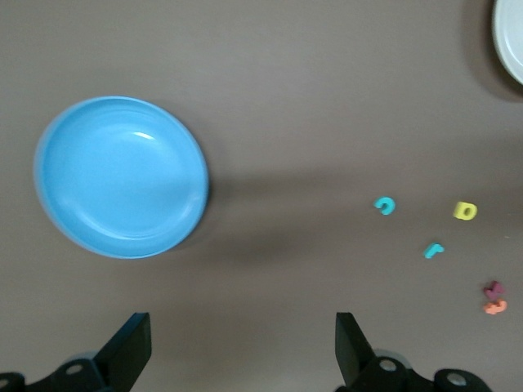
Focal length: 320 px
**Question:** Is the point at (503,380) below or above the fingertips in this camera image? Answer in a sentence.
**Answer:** The point at (503,380) appears below the fingertips in the camera image.

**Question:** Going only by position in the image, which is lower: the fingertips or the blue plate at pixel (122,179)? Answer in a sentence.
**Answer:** In the image, the fingertips appear lower than the blue plate at pixel (122,179).

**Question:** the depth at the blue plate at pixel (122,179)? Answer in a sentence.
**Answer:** I'd say 15.5 inches.

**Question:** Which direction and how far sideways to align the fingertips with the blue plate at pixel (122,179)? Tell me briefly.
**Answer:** Probably 6.5 inches left.

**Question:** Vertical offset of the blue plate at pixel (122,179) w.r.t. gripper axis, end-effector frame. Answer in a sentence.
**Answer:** Move 2.6 inches up.

